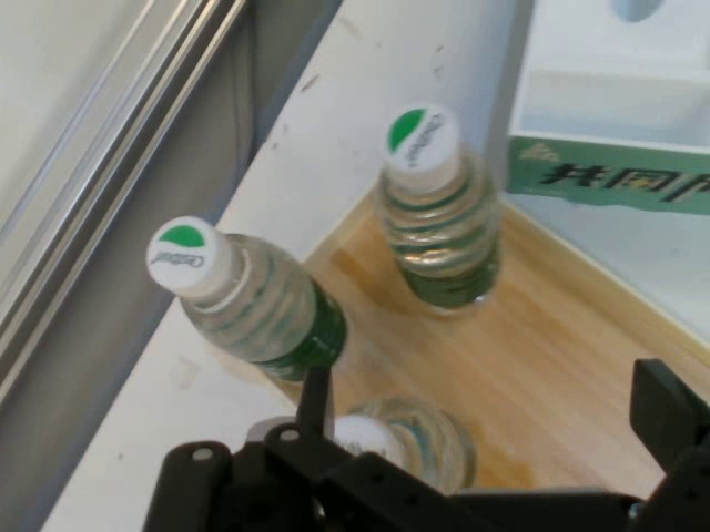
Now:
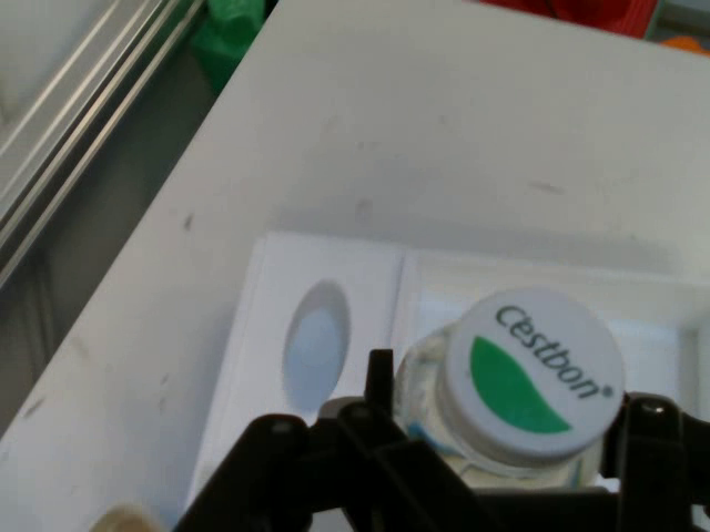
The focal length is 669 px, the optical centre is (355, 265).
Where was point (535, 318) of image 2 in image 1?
out of view
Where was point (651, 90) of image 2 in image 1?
out of view
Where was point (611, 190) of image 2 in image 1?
out of view
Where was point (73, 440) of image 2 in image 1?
[351, 107]
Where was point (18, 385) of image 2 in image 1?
[227, 146]
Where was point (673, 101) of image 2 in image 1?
out of view
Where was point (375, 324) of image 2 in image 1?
out of view
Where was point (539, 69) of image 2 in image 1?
out of view
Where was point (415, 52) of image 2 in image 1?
out of view
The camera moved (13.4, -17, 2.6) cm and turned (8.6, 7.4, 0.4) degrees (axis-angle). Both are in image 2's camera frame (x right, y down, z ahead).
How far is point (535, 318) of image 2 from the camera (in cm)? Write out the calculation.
Same point in image 1: out of view, so can't triangulate
Estimated depth ≈ 13.9 cm
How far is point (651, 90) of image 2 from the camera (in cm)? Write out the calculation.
Same point in image 1: out of view, so can't triangulate
Estimated depth ≈ 55.6 cm
